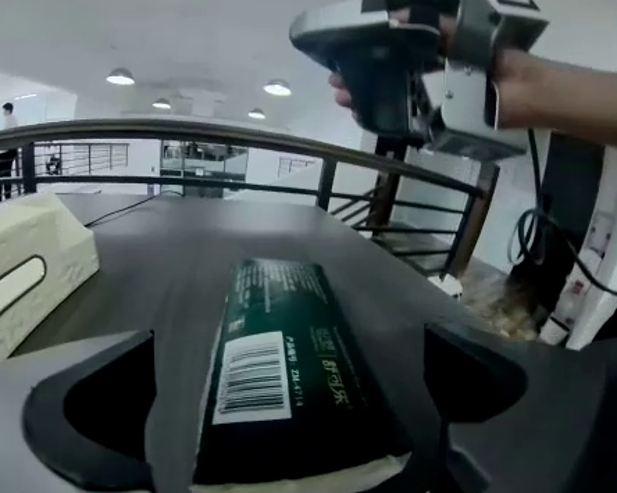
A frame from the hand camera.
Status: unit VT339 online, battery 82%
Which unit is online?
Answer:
The unit online is VT339.
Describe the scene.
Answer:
A dark green package with a barcode lies on a dark tabletop between the gripper's black fingers, with a pale box off to the left. A hand at the upper right holds a device with a cable. Railings and lit ceiling lamps are visible in the background.
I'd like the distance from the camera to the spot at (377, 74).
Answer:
About 0.13 m
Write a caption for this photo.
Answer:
A gripper's view of a dark green package on a table near a railing.
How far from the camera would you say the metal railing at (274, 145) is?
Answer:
About 0.80 m
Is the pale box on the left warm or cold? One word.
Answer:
Unknown
